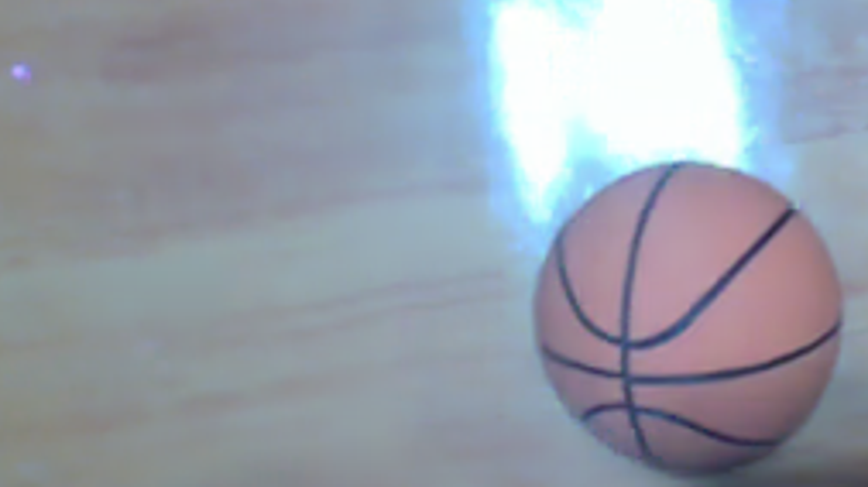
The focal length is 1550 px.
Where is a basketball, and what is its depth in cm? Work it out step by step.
Pixel: (687, 303)
Edges: (583, 425), (799, 209)
Size in the image = sqrt((799 - 583)^2 + (425 - 209)^2) = 305 px
Actual size ≈ 5.7 cm
Distance = focal length * actual size / size in the image = 1550 * 5.7 / 305 = 29.0 cm
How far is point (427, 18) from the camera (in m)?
0.34
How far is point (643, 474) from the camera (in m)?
0.34
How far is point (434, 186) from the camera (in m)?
0.34
